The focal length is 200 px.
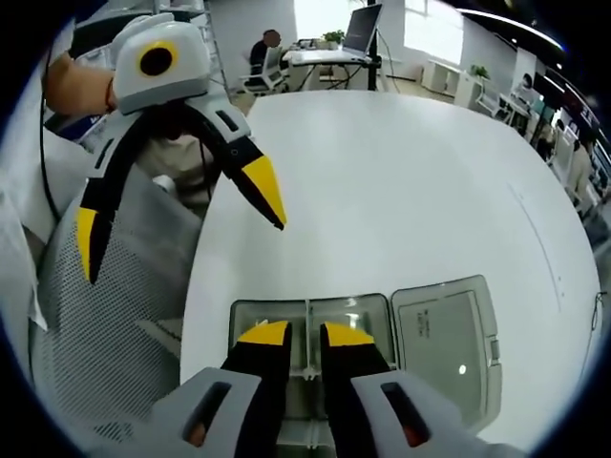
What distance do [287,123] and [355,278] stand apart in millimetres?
350

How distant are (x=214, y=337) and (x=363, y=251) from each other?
6.91 inches

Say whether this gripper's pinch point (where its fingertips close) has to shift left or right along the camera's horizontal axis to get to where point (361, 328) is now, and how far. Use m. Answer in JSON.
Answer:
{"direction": "right", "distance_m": 0.043}

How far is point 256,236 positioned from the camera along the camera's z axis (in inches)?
8.95

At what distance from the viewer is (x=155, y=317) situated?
16.4 cm

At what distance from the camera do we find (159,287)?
7.12 inches

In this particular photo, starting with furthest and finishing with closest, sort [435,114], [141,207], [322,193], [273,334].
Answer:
[435,114] > [322,193] > [141,207] > [273,334]

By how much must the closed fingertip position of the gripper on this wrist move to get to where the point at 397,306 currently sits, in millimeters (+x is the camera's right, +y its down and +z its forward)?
(66, -6, 11)

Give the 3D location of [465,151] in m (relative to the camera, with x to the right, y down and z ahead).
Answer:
(0.344, -0.179, 0.310)

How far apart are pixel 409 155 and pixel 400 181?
0.273 feet

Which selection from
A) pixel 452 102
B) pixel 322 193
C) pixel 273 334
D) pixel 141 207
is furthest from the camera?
pixel 452 102

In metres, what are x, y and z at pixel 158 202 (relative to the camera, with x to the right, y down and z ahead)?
(-0.177, -0.037, 0.194)

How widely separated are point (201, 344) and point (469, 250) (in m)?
0.320

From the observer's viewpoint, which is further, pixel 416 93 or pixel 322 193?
pixel 416 93

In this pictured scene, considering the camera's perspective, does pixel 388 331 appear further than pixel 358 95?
No

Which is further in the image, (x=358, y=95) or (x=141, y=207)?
(x=358, y=95)

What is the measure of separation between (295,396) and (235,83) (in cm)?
397.1

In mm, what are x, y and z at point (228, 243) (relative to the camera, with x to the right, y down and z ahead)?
(-91, 12, 224)

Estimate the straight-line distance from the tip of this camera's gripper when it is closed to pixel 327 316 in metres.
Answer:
0.040

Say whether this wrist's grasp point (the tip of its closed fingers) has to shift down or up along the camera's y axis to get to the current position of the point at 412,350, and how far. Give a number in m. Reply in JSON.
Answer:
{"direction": "down", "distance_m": 0.028}

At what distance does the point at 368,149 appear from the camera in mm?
309

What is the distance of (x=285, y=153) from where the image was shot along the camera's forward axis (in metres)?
0.316

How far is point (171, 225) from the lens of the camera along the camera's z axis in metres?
0.209

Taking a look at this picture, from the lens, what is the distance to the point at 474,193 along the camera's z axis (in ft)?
0.792

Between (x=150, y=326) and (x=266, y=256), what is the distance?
0.161 metres

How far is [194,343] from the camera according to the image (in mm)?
160

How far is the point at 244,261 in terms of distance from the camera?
0.209m
